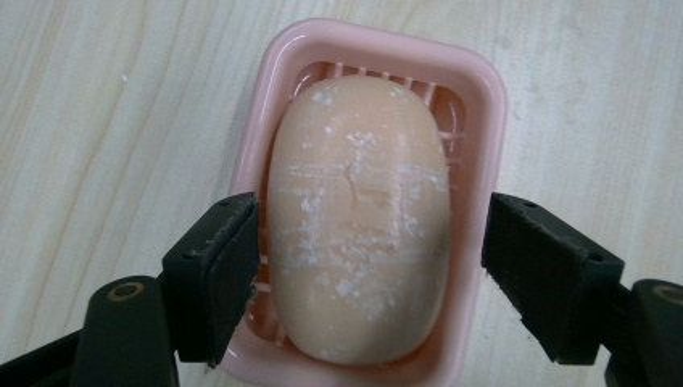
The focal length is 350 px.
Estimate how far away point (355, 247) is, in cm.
10.1
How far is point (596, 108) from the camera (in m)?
0.152
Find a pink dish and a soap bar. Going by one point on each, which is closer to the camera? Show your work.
Pink dish: at (322, 49), depth: about 12.8 cm
Soap bar: at (360, 207), depth: about 10.1 cm
Depths: 10.1 < 12.8
Answer: soap bar
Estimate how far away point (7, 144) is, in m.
0.147
